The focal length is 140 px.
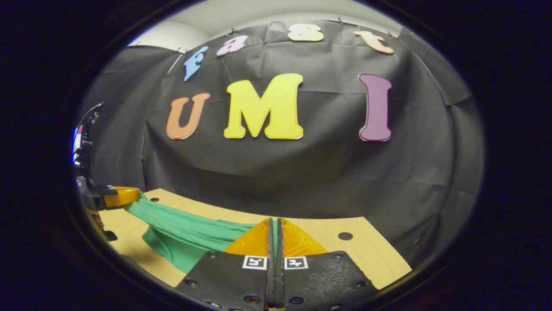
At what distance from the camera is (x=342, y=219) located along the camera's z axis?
0.49 metres

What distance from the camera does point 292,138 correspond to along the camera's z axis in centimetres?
49.7

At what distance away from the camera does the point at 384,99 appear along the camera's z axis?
364 mm

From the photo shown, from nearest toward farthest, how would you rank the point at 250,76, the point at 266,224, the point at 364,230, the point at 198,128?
the point at 266,224 → the point at 364,230 → the point at 250,76 → the point at 198,128

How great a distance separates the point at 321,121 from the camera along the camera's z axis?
463 mm

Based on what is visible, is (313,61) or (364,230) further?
(313,61)

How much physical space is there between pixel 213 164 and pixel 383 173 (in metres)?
0.72

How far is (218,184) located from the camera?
58.2 centimetres

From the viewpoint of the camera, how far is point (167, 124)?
24.23 inches

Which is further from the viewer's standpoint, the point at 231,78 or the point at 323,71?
the point at 231,78

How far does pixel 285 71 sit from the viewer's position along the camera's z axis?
48.3 cm

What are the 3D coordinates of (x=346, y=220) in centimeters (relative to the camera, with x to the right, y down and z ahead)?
(29.6, 29.3, 47.7)

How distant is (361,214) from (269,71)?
0.82 metres

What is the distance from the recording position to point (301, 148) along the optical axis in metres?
0.49

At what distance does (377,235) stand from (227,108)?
2.830ft

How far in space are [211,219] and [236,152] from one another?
1.073 ft

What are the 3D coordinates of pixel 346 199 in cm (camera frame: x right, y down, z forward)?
(28.0, 18.6, 48.4)

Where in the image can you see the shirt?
(181,233)
